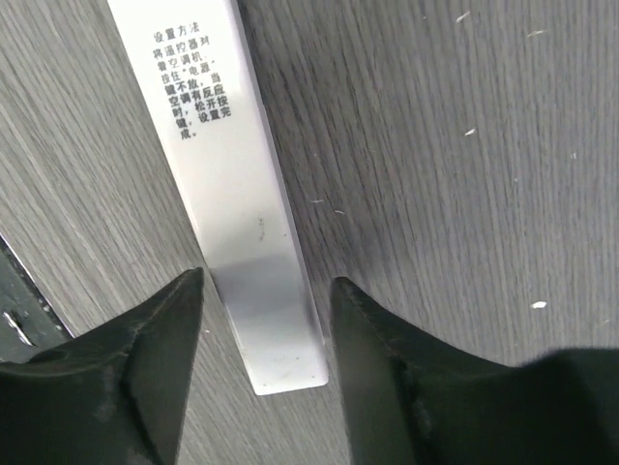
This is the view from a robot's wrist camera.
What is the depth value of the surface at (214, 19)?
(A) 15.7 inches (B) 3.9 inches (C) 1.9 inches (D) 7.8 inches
B
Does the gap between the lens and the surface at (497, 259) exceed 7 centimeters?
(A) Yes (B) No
A
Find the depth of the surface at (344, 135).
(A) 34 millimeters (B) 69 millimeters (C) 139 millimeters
C
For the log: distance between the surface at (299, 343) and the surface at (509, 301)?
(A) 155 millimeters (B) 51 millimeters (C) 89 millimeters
C
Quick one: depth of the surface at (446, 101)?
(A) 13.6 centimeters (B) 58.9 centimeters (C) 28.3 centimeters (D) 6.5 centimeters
A
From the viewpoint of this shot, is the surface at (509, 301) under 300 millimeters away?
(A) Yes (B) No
A
